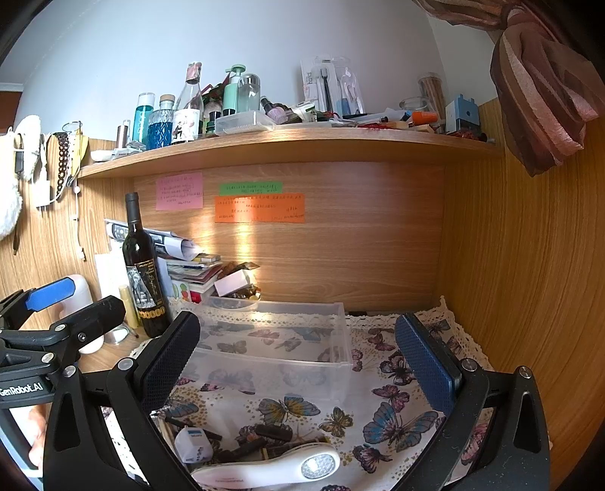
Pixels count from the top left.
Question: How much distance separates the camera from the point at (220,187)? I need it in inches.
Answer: 19

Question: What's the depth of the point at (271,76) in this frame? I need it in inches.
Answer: 17

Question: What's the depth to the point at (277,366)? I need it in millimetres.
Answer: 256

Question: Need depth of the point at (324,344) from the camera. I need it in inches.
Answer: 16

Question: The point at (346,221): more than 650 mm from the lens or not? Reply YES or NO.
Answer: NO

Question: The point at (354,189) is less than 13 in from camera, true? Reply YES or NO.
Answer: NO

